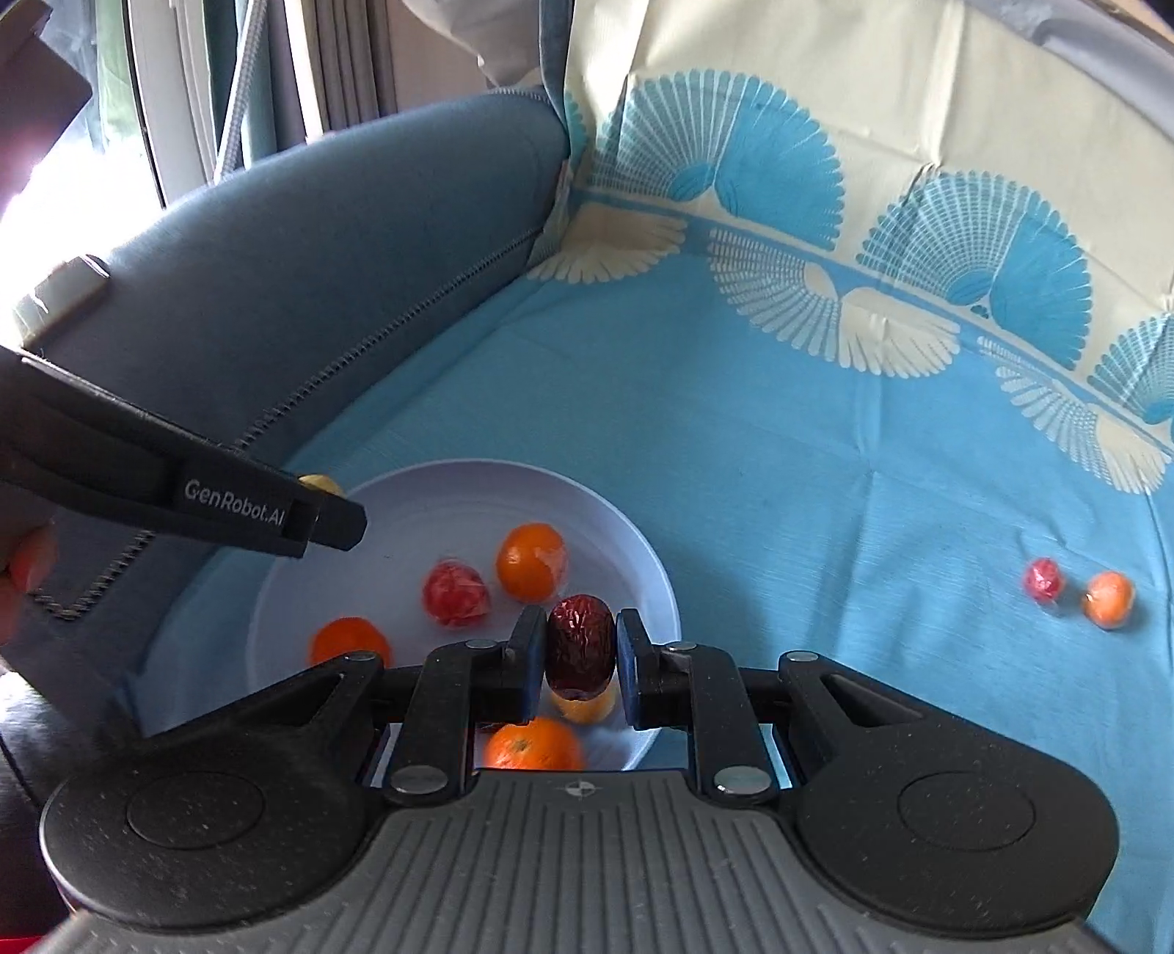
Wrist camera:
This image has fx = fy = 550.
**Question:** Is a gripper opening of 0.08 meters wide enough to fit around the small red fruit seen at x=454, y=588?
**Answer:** Yes.

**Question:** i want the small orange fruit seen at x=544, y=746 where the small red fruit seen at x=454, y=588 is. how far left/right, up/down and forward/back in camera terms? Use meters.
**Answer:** left: 0.044; up: 0.052; forward: 0.053

